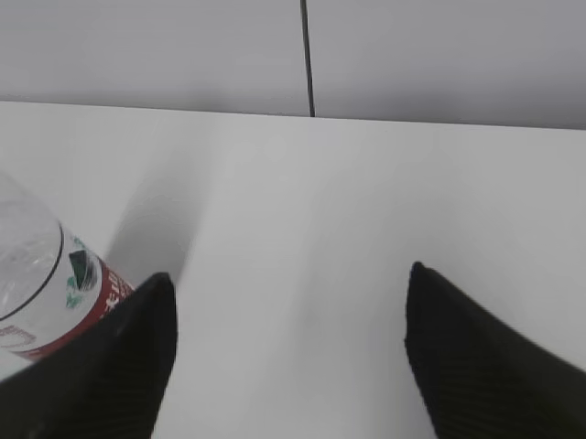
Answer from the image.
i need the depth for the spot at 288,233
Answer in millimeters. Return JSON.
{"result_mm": 340}

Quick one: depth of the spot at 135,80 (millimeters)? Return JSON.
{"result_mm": 424}

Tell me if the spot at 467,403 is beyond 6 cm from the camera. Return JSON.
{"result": true}

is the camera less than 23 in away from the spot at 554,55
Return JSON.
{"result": true}

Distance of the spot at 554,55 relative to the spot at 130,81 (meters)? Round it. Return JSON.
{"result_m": 0.36}

